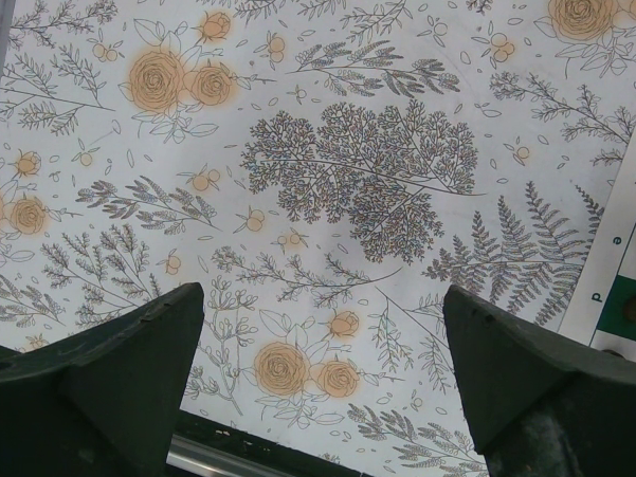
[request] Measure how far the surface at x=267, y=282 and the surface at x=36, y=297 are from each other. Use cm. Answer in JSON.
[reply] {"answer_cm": 18.3}
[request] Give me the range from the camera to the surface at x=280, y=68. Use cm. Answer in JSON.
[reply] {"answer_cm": 27.7}
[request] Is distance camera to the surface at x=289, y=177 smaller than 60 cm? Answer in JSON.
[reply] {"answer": true}
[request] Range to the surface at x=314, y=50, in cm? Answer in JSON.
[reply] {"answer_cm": 27.3}
